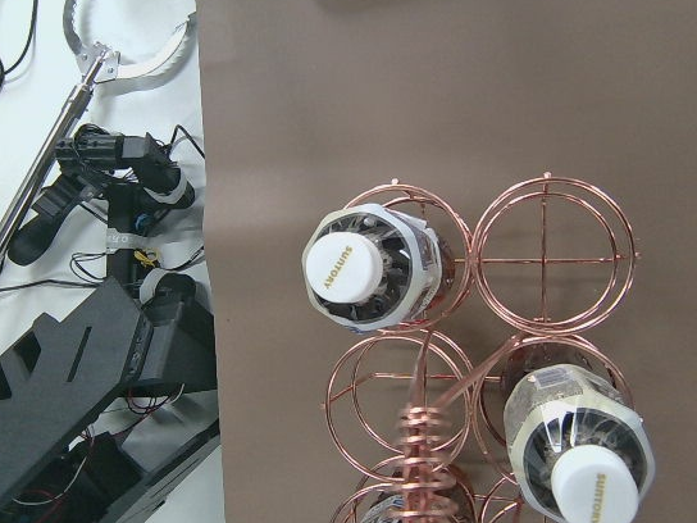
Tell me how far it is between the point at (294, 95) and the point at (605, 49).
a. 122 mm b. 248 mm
b
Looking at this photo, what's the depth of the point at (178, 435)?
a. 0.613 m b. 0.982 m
a
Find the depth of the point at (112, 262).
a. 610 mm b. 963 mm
a
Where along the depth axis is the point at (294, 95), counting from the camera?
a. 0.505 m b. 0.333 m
a
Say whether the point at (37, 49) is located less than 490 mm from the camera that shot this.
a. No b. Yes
a
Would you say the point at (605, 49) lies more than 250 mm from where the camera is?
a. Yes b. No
a
